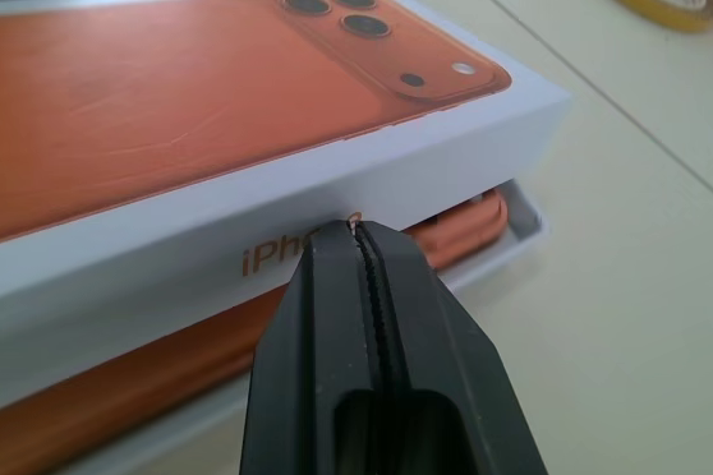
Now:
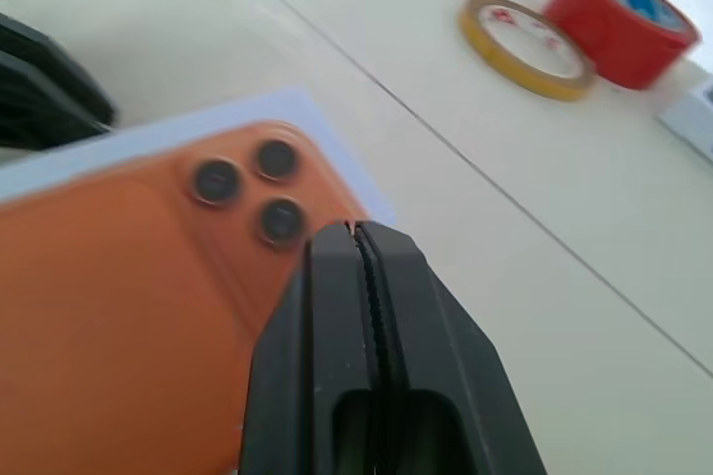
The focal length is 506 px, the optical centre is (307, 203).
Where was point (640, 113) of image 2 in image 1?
out of view
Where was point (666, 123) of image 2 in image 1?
out of view
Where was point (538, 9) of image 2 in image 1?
out of view
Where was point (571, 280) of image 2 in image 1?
[689, 195]
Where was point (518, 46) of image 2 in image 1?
out of view
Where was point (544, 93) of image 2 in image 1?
[664, 23]
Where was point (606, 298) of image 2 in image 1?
out of view
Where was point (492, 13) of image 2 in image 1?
out of view
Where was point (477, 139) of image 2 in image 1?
[591, 58]
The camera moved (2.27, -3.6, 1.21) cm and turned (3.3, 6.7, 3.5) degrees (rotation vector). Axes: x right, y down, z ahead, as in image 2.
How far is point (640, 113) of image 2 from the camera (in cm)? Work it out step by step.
In image 1: out of view, so can't triangulate
Depth by eye ≈ 38.9 cm
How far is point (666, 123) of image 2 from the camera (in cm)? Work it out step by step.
In image 1: out of view, so can't triangulate
Depth by eye ≈ 38.3 cm
